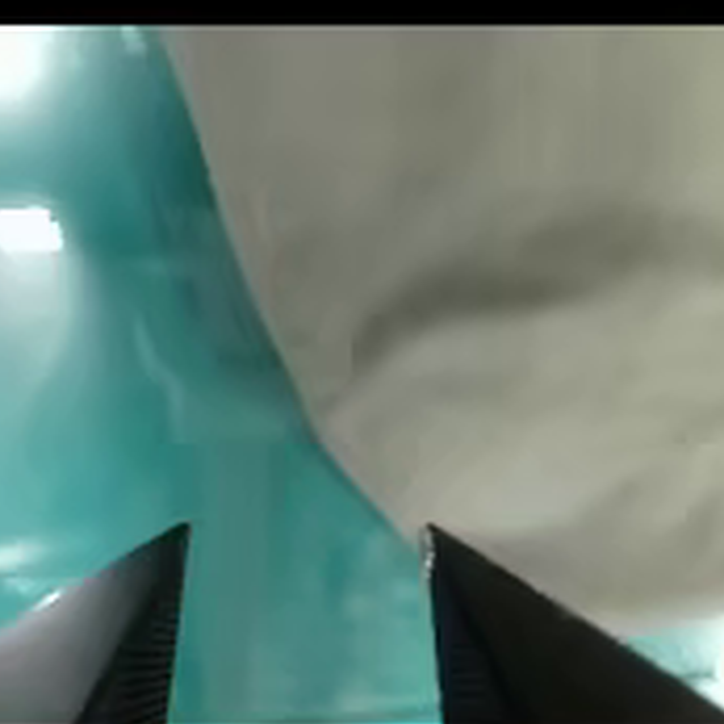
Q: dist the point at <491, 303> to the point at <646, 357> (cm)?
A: Close to 4.8 centimetres.
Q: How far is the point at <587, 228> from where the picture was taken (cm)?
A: The camera is 24.0 centimetres from the point at <587, 228>.
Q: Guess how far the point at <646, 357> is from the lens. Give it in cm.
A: Looks like 26.4 centimetres.
